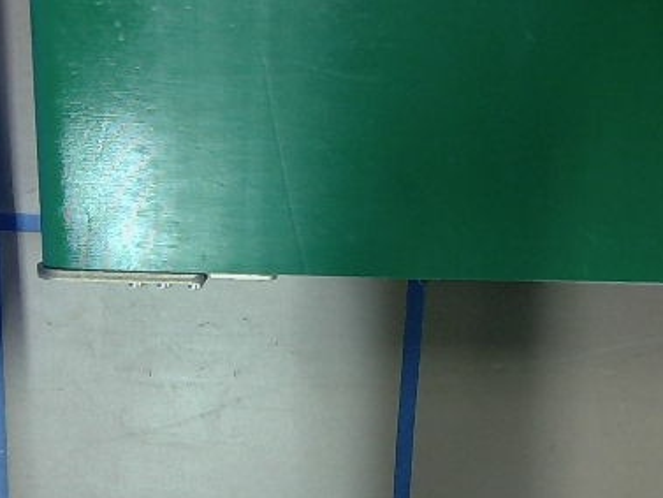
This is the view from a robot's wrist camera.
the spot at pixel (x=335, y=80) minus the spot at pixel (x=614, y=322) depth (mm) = -94
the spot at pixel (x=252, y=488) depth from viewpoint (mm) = 487
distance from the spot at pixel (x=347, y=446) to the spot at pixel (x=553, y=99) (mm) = 233
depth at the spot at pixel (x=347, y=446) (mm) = 481
